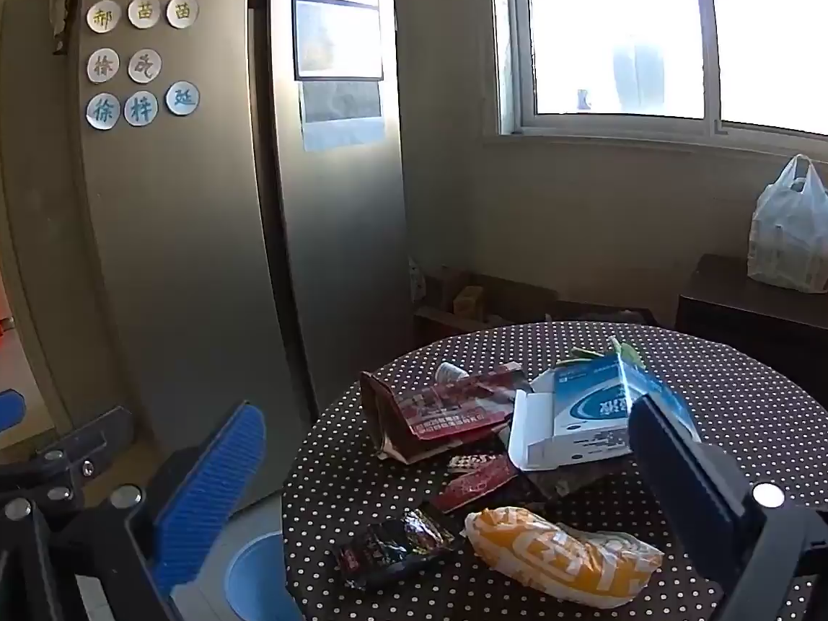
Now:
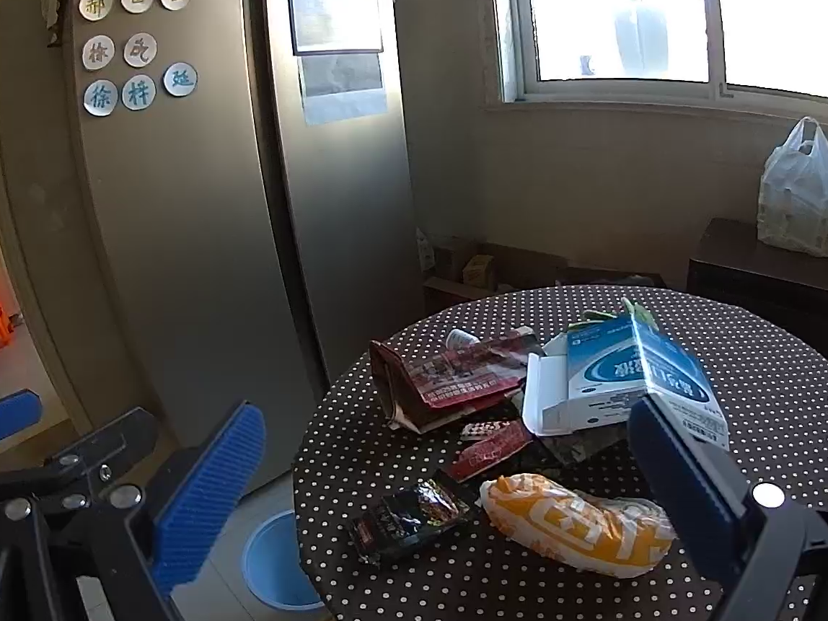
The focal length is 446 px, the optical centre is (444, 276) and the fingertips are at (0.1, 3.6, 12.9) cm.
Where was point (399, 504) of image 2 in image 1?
[385, 532]
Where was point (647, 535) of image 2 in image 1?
[627, 568]
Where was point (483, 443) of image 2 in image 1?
[469, 475]
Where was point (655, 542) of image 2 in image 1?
[635, 575]
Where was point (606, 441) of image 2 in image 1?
[590, 477]
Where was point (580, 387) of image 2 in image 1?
[565, 424]
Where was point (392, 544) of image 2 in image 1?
[377, 571]
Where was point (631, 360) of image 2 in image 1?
[616, 398]
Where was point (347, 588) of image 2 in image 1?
[332, 612]
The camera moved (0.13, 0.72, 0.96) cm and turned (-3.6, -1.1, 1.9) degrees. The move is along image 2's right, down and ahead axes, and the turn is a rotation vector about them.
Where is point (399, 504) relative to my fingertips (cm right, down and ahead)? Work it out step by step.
In image 1: (385, 532)
Lens distortion: too large to triangulate
Depth by eye ≈ 29.7 cm
Right of the camera ≈ -3.3 cm
Down from the camera ≈ 16.8 cm
From the fingertips = (right, down, depth) - fingertips = (-3.3, 16.8, 29.7) - (0.1, 3.6, 12.9) = (-3.4, 13.2, 16.8) cm
Between the fingers? no
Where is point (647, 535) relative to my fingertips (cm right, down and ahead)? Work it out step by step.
In image 1: (627, 568)
Lens distortion: too large to triangulate
Depth by eye ≈ 22.4 cm
Right of the camera ≈ 12.8 cm
Down from the camera ≈ 16.3 cm
From the fingertips = (right, down, depth) - fingertips = (12.8, 16.3, 22.4) - (0.1, 3.6, 12.9) = (12.7, 12.7, 9.5) cm
Between the fingers? no
